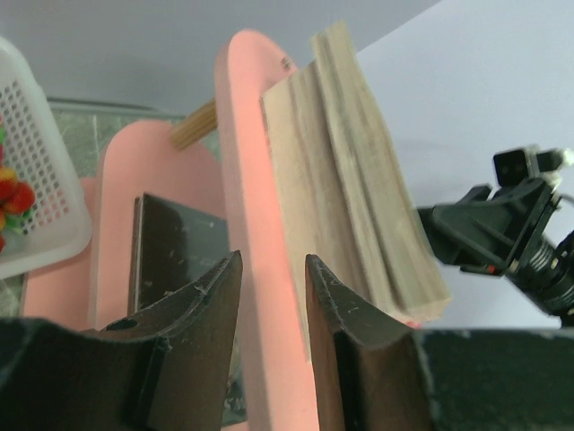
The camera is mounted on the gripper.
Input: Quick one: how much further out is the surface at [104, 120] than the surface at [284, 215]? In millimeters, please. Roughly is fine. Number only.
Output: 348
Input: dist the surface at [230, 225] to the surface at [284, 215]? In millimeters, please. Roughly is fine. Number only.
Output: 42
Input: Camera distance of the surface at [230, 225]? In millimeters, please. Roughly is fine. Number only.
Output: 211
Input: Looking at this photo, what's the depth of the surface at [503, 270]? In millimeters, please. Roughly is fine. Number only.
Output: 315
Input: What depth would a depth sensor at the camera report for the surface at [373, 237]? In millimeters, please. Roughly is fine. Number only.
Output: 192
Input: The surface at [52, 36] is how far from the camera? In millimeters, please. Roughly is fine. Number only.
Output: 421
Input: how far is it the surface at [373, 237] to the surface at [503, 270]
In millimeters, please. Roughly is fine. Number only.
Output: 197
